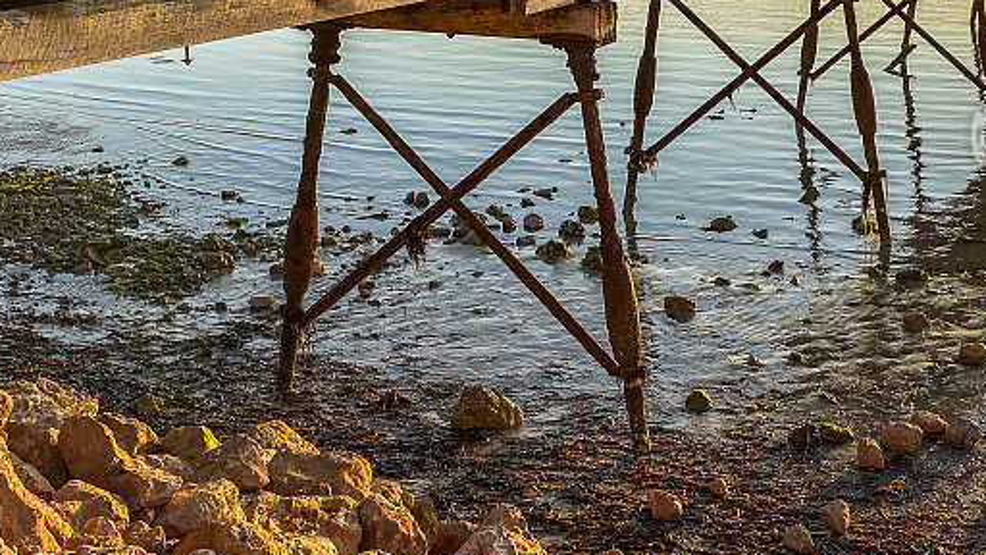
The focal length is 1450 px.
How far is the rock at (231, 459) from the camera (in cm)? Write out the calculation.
Edge pixels: (194, 471), (268, 471)
Actual span ≈ 31.9 cm
Apparent span = 268 − 194 = 74 px
Distance from the camera = focal length × actual span ÷ apparent span = 1450 × 31.9 ÷ 74 = 625.1 cm
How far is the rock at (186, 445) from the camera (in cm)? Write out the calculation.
Edge pixels: (160, 444), (219, 444)
Actual span ≈ 27.2 cm
Apparent span = 219 − 160 = 59 px
Distance from the camera = focal length × actual span ÷ apparent span = 1450 × 27.2 ÷ 59 = 668.5 cm
